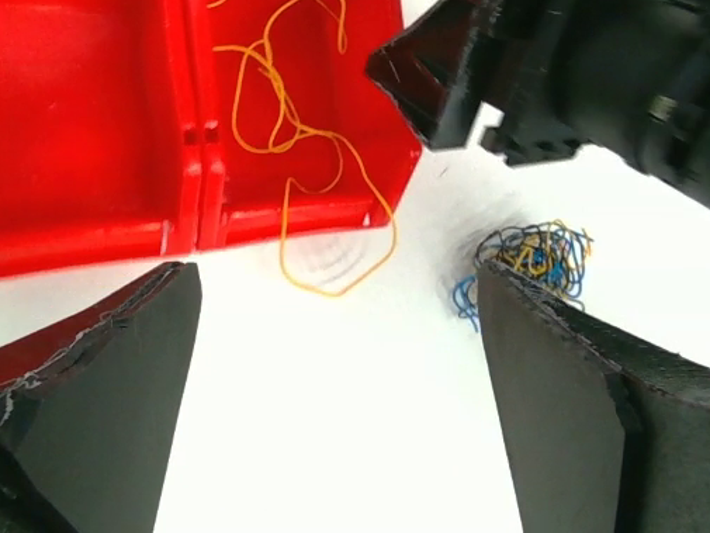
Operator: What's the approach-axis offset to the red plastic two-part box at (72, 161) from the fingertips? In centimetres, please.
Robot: 15.0 centimetres
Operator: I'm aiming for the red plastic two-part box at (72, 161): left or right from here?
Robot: Left
